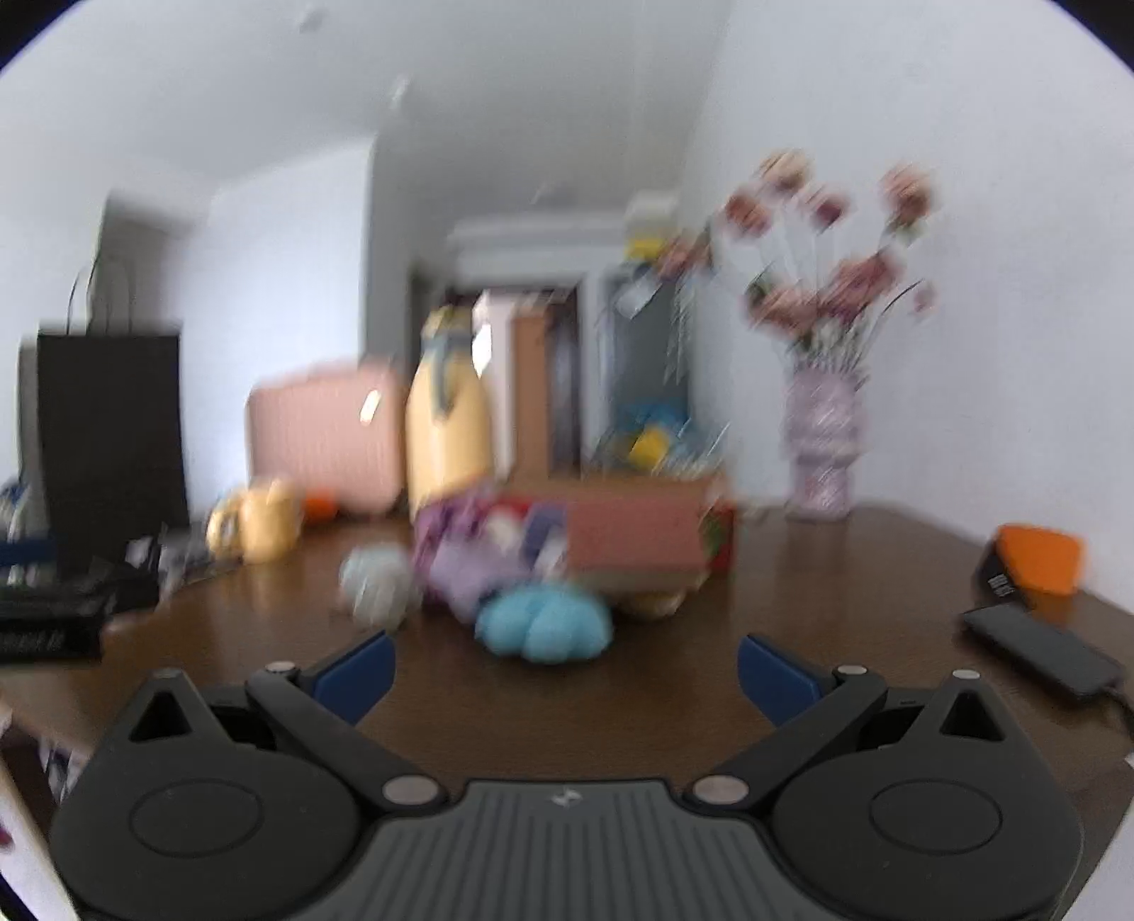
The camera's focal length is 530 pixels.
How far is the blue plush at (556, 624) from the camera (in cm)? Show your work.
Physical size ≈ 9.3 cm
Edges: (476, 624), (611, 624)
Size in the image = 611 - 476 = 135 px
Depth = focal length * physical size / size in the image = 530 * 9.3 / 135 = 36.5 cm
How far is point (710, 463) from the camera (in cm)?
244.3
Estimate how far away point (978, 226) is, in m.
0.505
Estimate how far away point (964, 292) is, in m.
0.581
